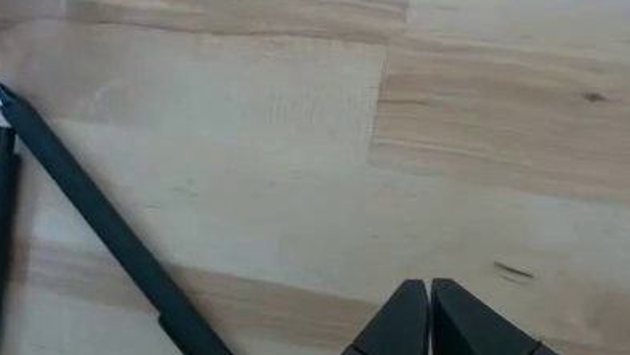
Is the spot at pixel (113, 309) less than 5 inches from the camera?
no

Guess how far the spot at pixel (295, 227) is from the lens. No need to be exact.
The spot at pixel (295, 227) sits about 7 inches away.

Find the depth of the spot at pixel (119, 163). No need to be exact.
I'd estimate 8 inches.

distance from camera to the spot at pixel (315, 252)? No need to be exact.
7 inches from the camera.

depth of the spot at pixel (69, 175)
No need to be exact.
The depth is 8 inches.

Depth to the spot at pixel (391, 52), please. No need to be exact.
Maybe 7 inches.

